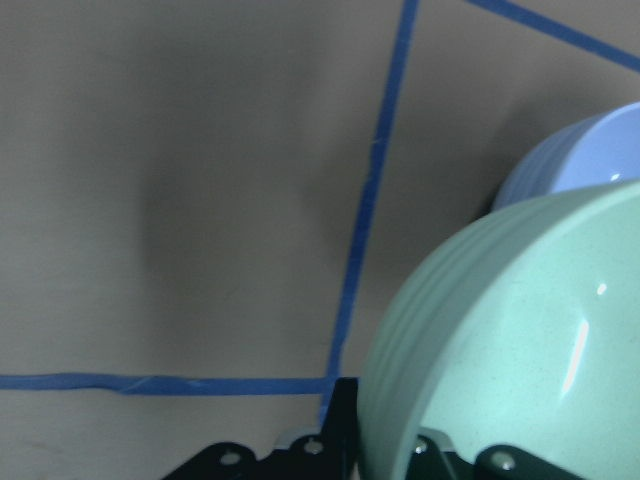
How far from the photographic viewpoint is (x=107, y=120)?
21.6 cm

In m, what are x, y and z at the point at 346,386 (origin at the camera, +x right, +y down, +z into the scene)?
(0.008, 0.047, 0.151)

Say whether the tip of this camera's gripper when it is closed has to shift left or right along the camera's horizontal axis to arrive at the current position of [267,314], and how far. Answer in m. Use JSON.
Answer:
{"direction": "left", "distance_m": 0.043}

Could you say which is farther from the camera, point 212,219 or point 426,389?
point 212,219

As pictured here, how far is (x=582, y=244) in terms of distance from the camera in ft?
0.511

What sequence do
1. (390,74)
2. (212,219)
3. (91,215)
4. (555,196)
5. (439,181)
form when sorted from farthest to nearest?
(439,181)
(390,74)
(212,219)
(91,215)
(555,196)

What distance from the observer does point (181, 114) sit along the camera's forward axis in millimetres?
227

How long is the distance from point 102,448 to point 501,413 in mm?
197

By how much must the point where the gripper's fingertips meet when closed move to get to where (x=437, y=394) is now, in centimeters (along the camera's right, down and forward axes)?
(2.8, -0.4, 0.2)

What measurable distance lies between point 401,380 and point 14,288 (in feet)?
0.632

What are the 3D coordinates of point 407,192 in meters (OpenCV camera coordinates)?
(0.051, -0.030, 0.279)

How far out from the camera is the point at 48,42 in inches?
7.98

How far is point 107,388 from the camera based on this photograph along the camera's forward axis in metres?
0.235

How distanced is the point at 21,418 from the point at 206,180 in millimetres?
146

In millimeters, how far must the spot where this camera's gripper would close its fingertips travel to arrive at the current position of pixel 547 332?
74

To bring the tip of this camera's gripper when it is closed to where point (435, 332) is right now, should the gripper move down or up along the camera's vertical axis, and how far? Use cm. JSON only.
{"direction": "up", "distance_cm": 3.7}

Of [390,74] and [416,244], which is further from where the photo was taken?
[416,244]

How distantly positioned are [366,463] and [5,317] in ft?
0.616

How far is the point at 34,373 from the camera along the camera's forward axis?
0.222 meters

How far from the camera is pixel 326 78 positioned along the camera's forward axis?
25.0cm

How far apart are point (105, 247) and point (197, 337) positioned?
0.217 ft

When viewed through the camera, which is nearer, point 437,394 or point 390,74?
point 437,394

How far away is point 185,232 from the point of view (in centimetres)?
23.7

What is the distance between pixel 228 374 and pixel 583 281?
0.599 ft

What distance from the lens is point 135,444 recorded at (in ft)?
0.803

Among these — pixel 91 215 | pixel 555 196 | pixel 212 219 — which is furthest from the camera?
pixel 212 219

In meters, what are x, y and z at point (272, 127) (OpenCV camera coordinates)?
(-0.026, -0.060, 0.244)
